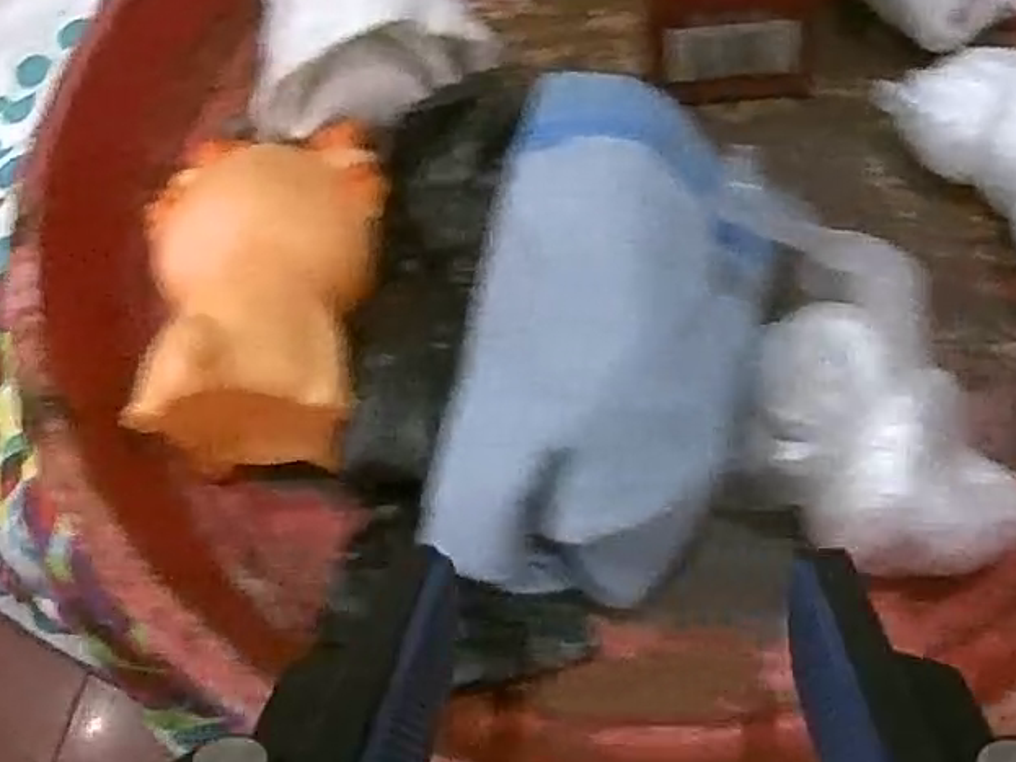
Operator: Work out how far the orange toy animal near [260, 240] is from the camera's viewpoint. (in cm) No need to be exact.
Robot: roughly 20 centimeters
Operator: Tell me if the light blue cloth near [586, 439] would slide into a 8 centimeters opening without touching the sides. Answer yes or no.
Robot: yes
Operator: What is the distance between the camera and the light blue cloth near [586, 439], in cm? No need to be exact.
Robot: roughly 16 centimeters
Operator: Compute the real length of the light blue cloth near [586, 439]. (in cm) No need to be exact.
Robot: roughly 10 centimeters
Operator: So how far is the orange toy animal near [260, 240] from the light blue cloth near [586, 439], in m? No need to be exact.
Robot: roughly 0.09 meters
